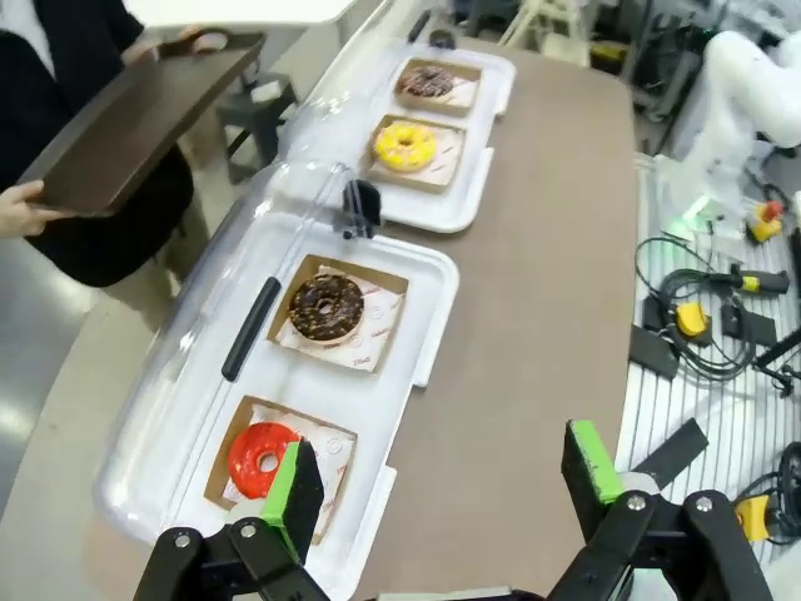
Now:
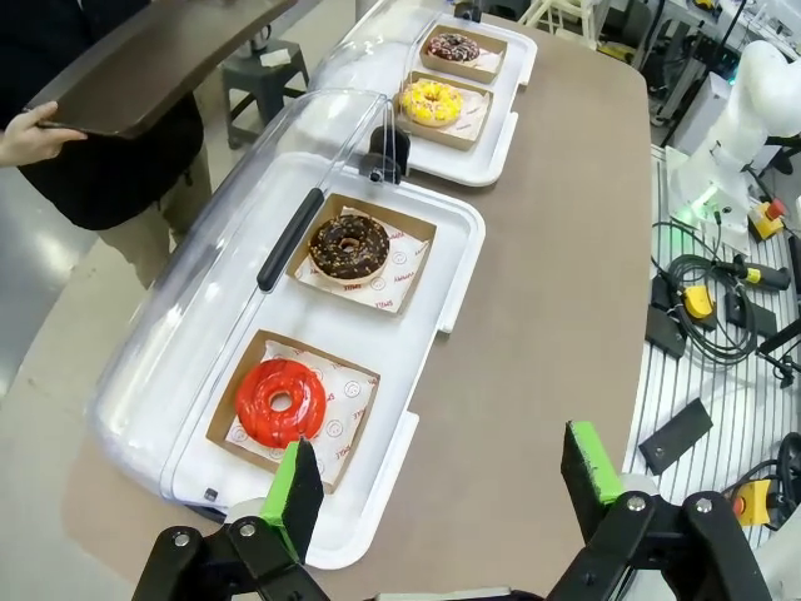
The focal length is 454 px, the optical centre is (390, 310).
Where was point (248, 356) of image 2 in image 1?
[237, 420]
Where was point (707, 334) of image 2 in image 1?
[702, 351]
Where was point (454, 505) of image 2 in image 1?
[435, 548]
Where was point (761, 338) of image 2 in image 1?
[760, 348]
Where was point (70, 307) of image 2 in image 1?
[87, 351]
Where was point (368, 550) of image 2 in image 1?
[356, 591]
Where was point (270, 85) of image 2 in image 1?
[264, 120]
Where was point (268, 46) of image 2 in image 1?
[258, 80]
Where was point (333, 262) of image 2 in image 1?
[310, 325]
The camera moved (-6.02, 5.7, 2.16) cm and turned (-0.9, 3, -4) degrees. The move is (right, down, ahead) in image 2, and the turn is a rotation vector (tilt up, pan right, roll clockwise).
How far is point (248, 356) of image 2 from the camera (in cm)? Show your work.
In image 1: (237, 420)
Lens distortion: too large to triangulate
Estimated depth ≈ 46.0 cm
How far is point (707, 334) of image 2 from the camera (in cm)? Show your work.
In image 1: (702, 351)
Lens distortion: too large to triangulate
Estimated depth ≈ 66.9 cm
